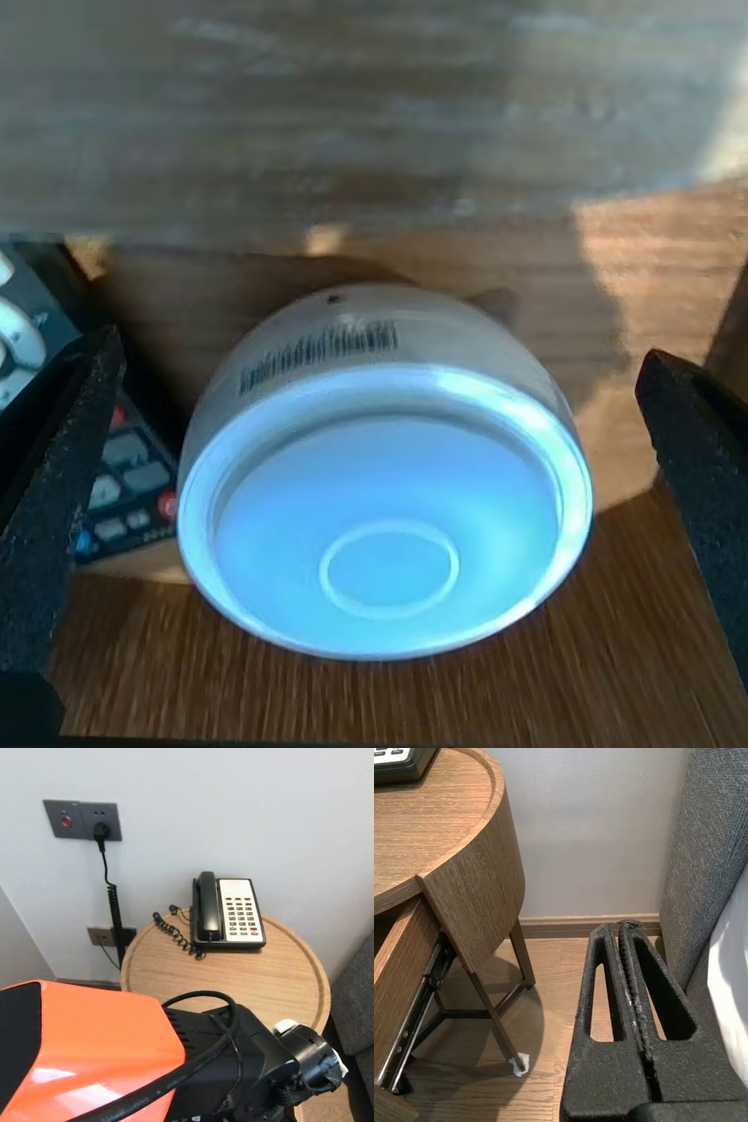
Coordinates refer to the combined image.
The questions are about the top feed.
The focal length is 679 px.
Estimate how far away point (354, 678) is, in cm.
18.7
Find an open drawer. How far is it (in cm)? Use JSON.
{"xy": [651, 645], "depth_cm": 16.5}
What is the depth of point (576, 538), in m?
0.13
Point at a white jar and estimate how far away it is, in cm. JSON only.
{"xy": [381, 520], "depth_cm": 11.9}
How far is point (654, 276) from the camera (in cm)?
16.0
